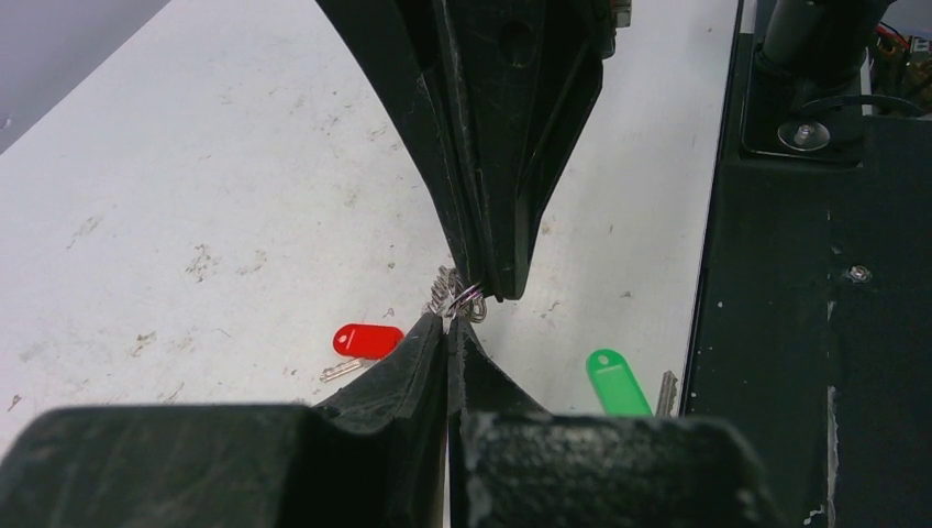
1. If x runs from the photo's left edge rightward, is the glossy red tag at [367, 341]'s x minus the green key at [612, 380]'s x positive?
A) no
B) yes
A) no
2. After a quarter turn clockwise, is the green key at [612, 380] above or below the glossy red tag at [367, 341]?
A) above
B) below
B) below
